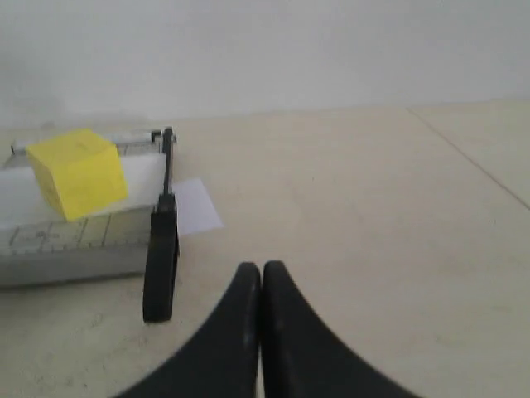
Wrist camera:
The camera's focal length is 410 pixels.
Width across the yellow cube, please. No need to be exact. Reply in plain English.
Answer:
The physical width of the yellow cube comes out to 8 cm.
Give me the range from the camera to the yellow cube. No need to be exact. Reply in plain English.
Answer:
Measured from the camera, the yellow cube is 36 cm away.
